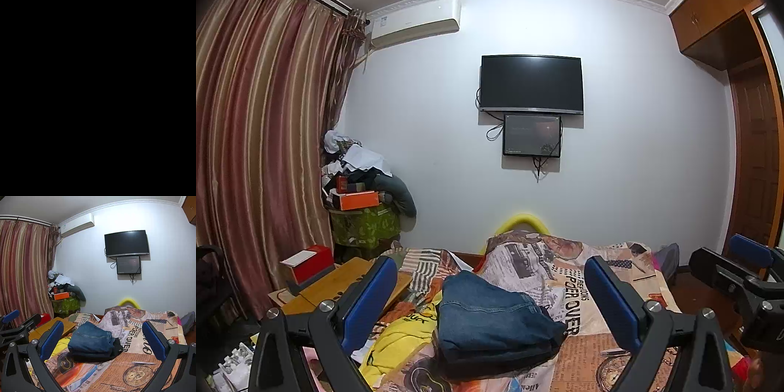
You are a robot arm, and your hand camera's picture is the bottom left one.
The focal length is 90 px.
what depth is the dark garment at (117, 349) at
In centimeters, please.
The camera is 42.9 centimeters from the dark garment at (117, 349).
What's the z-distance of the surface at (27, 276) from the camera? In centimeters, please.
135.4 centimeters or so.
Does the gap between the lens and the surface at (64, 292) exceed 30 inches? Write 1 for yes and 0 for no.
1
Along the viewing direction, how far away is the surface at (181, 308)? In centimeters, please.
112.6 centimeters.
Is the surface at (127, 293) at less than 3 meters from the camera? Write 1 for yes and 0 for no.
1
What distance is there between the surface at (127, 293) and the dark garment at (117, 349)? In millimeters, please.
It comes to 1208 millimeters.
